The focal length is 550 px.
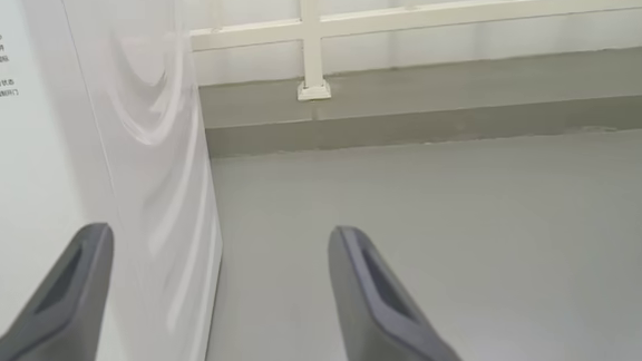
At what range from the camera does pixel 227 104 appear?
4.180 feet

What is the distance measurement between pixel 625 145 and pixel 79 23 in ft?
3.530

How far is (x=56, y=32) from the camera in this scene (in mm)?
308

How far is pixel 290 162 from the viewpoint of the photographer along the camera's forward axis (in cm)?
116.3

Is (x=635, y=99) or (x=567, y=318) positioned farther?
(x=635, y=99)

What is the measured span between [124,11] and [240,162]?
2.443 feet

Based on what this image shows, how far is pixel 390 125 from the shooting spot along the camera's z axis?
3.888 ft

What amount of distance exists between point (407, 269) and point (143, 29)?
0.538m

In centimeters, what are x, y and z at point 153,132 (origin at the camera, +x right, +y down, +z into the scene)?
(-16.1, -4.8, 51.3)

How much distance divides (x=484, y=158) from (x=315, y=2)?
1.534ft

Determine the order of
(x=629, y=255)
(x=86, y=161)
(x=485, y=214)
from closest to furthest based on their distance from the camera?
(x=86, y=161) < (x=629, y=255) < (x=485, y=214)

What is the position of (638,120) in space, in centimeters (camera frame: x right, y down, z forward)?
(60.2, -11.4, 120.0)

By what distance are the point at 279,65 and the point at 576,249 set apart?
0.744 metres

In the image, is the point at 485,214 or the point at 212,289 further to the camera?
the point at 485,214

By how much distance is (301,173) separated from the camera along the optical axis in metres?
1.117

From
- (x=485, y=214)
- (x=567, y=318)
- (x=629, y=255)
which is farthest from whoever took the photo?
(x=485, y=214)

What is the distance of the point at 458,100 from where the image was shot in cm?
121.9

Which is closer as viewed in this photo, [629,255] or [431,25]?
[629,255]

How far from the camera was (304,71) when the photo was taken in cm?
128.5

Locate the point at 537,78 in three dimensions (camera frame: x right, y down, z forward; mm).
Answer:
(448, -216, 1284)

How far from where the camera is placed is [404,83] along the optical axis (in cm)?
131.9

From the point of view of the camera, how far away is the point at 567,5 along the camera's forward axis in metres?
1.248

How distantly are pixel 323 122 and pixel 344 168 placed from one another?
12.1 centimetres
